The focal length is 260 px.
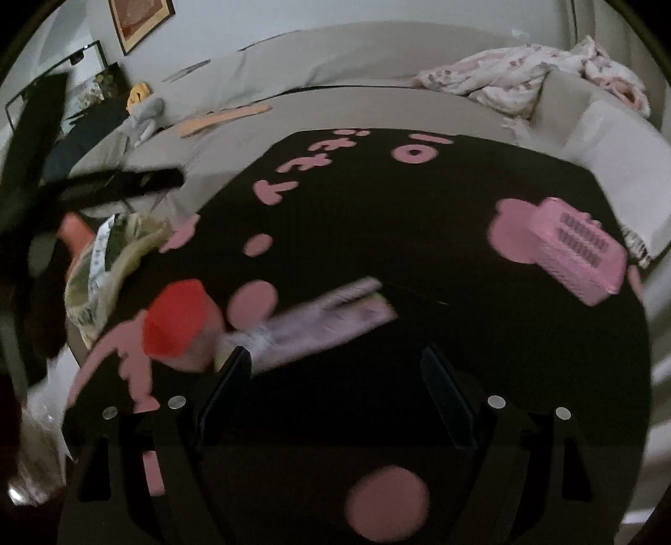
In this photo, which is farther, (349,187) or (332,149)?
(332,149)

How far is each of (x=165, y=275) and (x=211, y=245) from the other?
6.6cm

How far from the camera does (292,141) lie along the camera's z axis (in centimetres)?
40.8

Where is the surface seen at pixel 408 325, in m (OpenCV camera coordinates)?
(0.045, 0.027, 0.155)

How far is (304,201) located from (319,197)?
1.6 centimetres

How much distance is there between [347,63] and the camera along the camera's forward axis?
0.700m

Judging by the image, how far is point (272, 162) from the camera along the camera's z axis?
0.362 m

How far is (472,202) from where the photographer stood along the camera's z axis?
0.698 feet

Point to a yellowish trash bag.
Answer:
(109,260)

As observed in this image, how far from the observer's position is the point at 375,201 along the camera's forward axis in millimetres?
240

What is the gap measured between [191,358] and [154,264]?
0.638ft

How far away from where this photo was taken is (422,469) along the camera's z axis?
3.96 inches

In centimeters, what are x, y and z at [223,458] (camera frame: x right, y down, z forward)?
(-6.9, 10.9, 12.2)

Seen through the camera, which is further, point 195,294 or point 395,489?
point 195,294

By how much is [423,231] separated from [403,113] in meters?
0.461

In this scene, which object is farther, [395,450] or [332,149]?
[332,149]

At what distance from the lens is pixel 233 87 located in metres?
0.893

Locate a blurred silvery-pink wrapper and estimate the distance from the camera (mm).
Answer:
(323, 319), 166 mm

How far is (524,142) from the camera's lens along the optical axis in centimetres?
36.7

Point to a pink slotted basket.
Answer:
[579,252]
